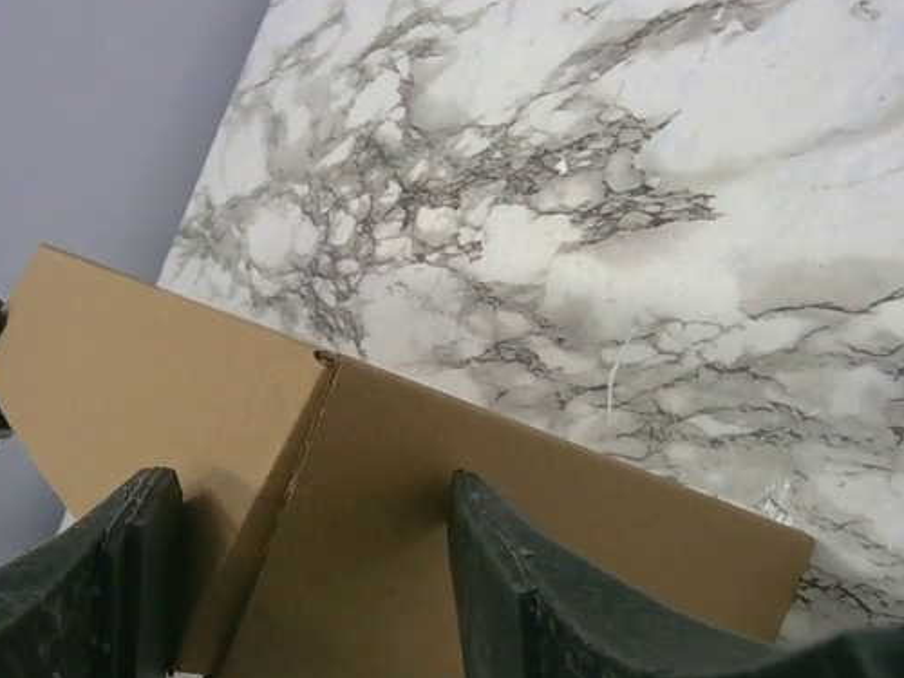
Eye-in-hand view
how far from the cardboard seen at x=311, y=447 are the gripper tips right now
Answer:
2.3 cm.
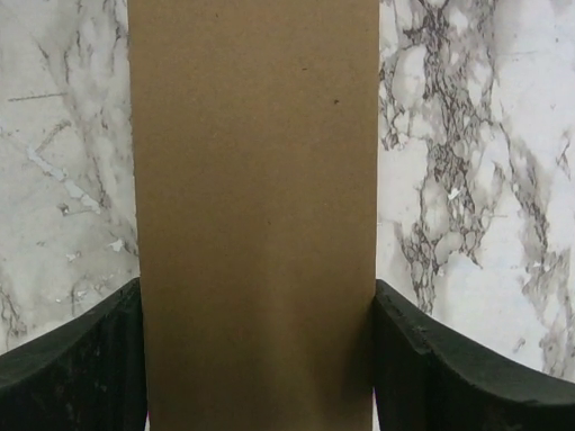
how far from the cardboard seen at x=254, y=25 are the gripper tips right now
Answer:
7.5 cm.
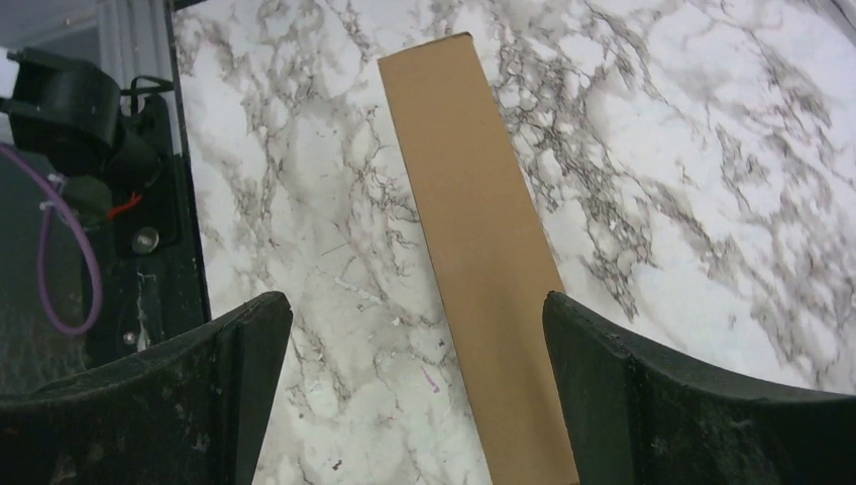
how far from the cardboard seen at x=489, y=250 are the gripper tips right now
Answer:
8.7 cm.
